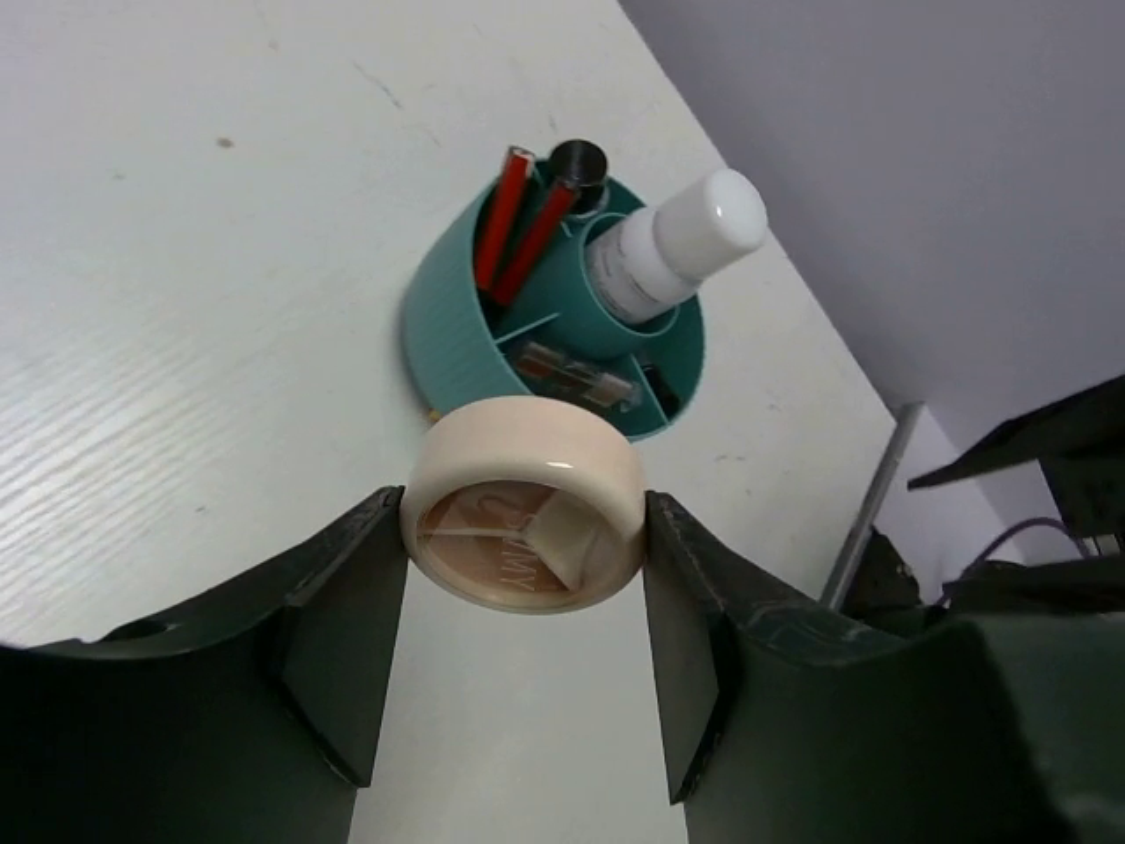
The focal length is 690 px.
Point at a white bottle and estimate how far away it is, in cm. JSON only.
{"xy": [654, 259], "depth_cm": 28.4}
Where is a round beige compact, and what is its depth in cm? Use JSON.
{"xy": [524, 491], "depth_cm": 13.4}
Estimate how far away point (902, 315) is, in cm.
66.5
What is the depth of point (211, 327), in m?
0.322
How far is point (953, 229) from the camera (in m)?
0.595
